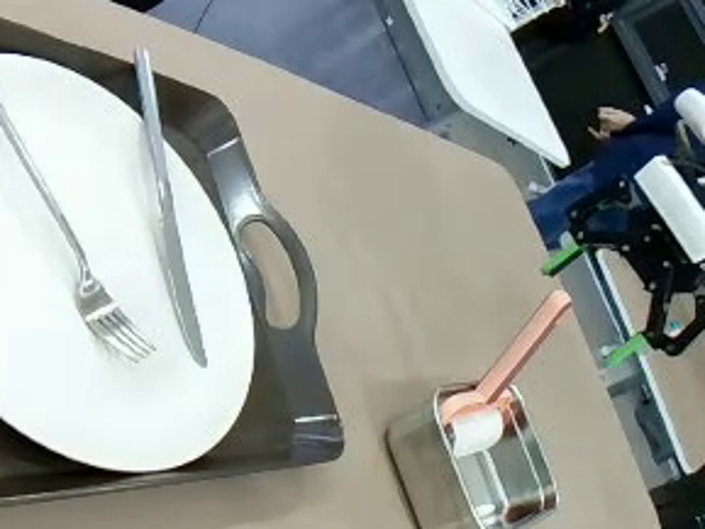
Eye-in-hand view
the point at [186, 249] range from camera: 55.0 cm
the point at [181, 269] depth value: 53.3 cm
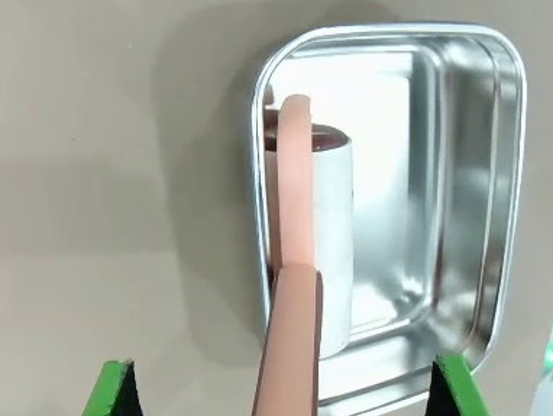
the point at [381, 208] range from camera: 27.6 cm
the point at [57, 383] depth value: 24.8 cm
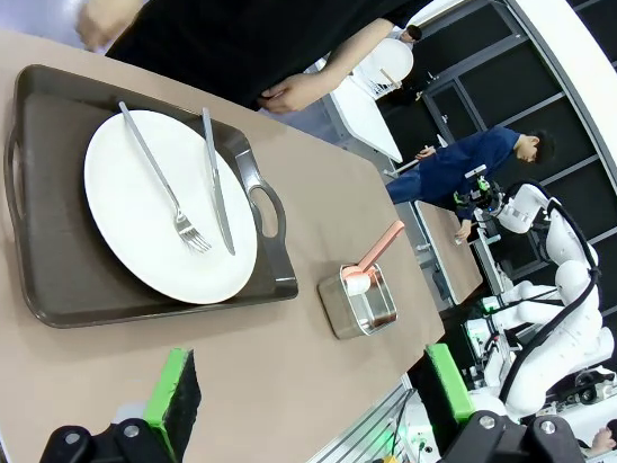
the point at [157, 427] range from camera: 9.9 cm
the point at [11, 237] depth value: 29.3 cm
